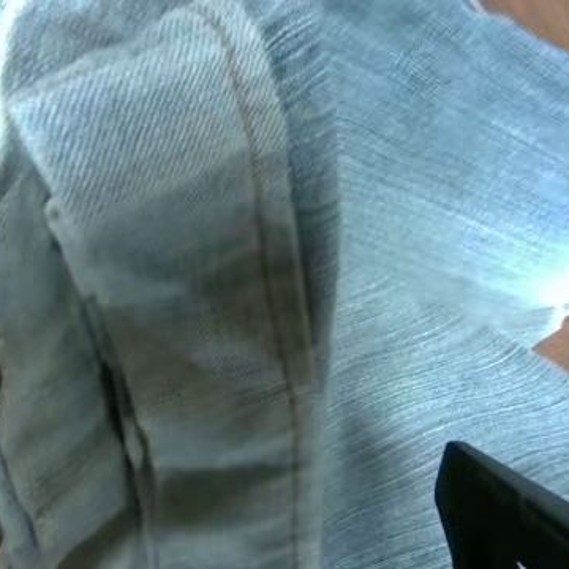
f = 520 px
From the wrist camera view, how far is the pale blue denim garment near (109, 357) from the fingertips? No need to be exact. From the fingertips, the distance to the pale blue denim garment near (109, 357) comes to 0.04 metres.
